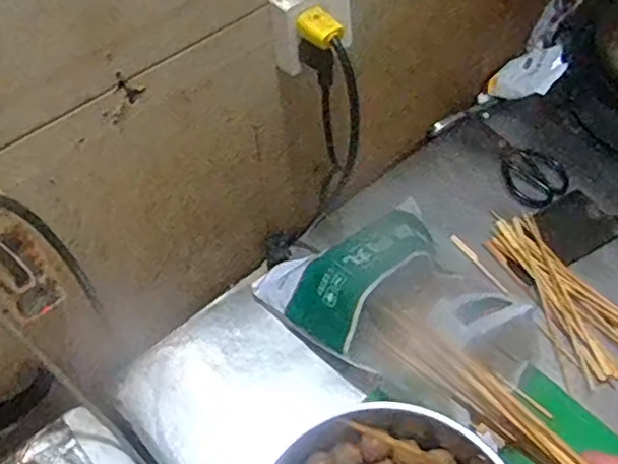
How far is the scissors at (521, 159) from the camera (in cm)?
112.5
